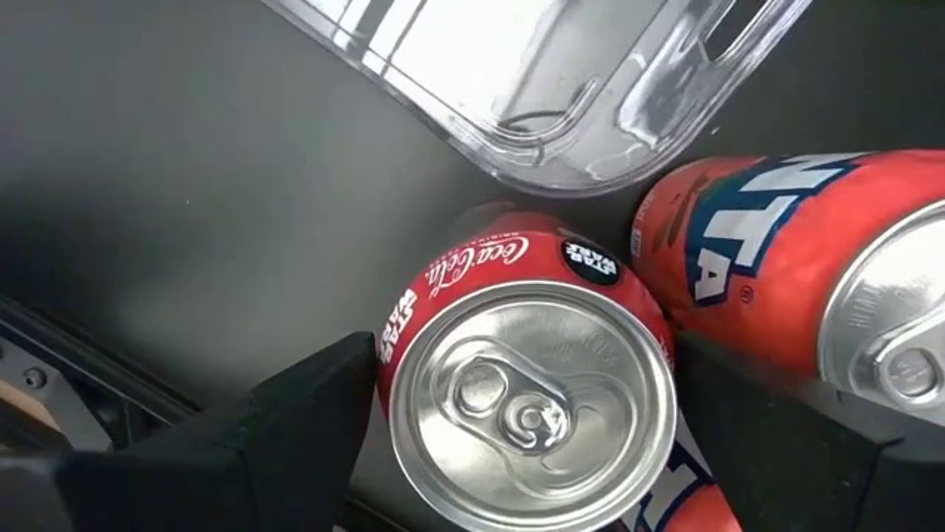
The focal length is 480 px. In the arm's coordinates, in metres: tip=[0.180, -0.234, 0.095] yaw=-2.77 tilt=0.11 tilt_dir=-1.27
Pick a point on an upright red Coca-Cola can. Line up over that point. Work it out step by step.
Upright red Coca-Cola can: pixel (524, 390)
Where the gripper would land: (520, 353)
Gap right in the picture ≈ -0.001 m
Gap up in the picture ≈ 0.000 m
Picture right, in the arm's axes = (cos(yaw), sin(yaw)) = (cos(-2.77), sin(-2.77)) = (-0.932, -0.363)
Picture up, in the arm's axes = (-sin(yaw), cos(yaw)) = (0.363, -0.932)
Move = gap right · picture right + gap up · picture up = -0.001 · (-0.932, -0.363) + 0.000 · (0.363, -0.932) = (0.001, 0.000) m
Target = tip + move = (0.180, -0.234) + (0.001, 0.000) = (0.181, -0.234) m
Distance to move = √(0.001² + 0.000²) = 0.001 m
Lined up already (within 0.02 m)? 0.001 < 0.02, so yes
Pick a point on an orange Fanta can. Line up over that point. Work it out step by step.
Orange Fanta can: pixel (798, 281)
Where the gripper would land: (520, 353)
Gap right in the picture ≈ 0.052 m
Gap up in the picture ≈ 0.021 m
Picture right, in the arm's axes = (cos(yaw), sin(yaw)) = (cos(-2.77), sin(-2.77)) = (-0.932, -0.363)
Picture up, in the arm's axes = (-sin(yaw), cos(yaw)) = (0.363, -0.932)
Move = gap right · picture right + gap up · picture up = 0.052 · (-0.932, -0.363) + 0.021 · (0.363, -0.932) = (-0.041, -0.038) m
Target = tip + move = (0.180, -0.234) + (-0.041, -0.038) = (0.139, -0.272) m
Distance to move = √((-0.041)² + (-0.038)²) = 0.056 m
Lined up already (within 0.02 m)? 0.056 ≥ 0.02, so no
